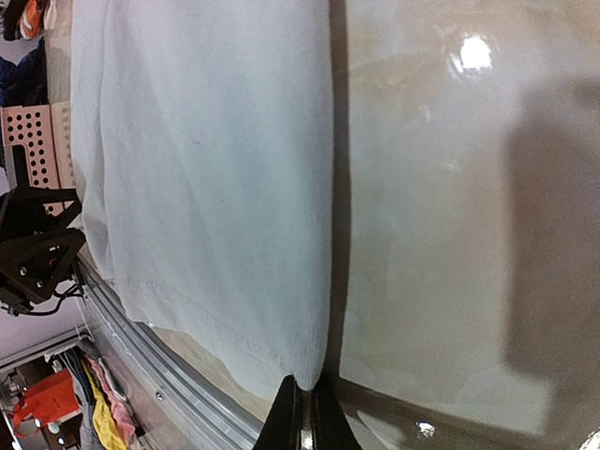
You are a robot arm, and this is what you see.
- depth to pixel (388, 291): 69 millimetres
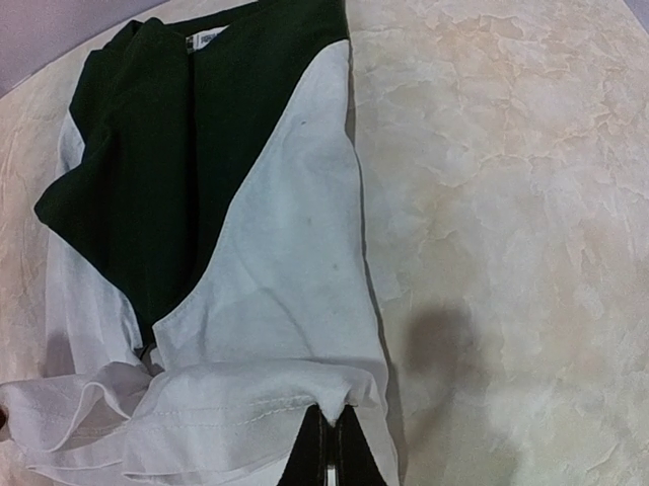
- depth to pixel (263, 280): 172 millimetres
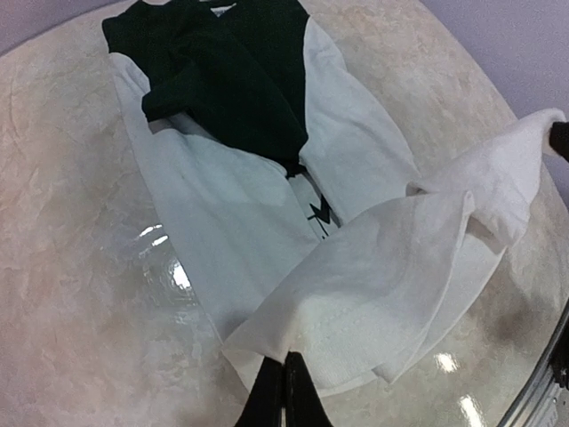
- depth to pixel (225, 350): 205 millimetres
